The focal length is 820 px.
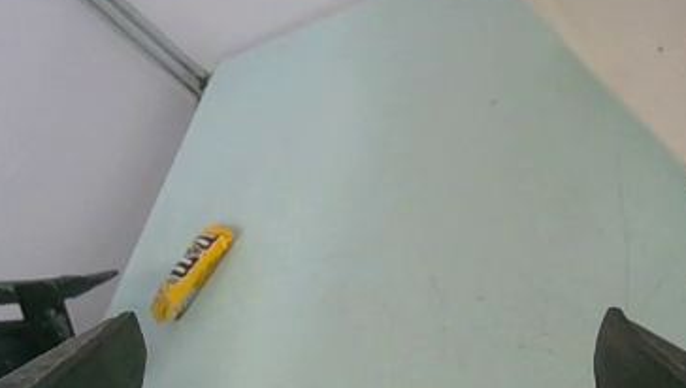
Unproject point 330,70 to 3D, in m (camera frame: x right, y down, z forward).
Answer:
(-0.013, -0.147, 0.987)

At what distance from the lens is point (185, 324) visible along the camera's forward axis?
34.39 inches

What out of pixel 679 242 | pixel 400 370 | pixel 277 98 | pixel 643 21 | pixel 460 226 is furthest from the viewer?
pixel 277 98

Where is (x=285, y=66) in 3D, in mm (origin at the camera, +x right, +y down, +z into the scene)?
(-73, -164, 1070)

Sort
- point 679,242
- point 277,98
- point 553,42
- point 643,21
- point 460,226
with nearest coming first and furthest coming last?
point 679,242, point 643,21, point 460,226, point 553,42, point 277,98

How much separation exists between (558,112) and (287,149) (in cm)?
35.5

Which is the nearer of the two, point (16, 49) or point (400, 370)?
point (400, 370)

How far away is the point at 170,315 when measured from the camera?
2.887 feet

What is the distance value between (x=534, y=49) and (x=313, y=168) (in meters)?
0.268

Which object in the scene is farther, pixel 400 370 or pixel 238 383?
pixel 238 383

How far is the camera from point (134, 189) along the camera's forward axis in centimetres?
116.3

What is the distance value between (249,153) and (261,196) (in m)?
0.093

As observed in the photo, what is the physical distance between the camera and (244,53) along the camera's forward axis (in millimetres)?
1178

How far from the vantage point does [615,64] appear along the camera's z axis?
589 mm

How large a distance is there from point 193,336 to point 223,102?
1.272 ft

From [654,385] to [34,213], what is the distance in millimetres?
1024

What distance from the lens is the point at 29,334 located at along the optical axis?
0.719m

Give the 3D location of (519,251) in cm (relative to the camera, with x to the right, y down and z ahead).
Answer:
(13.9, 4.5, 63.4)

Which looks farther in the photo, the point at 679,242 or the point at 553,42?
the point at 553,42

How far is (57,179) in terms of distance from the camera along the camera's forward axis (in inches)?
42.34

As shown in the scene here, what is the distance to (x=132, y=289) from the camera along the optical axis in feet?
3.280

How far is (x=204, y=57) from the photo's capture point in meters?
1.219

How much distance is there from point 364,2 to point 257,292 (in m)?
0.413
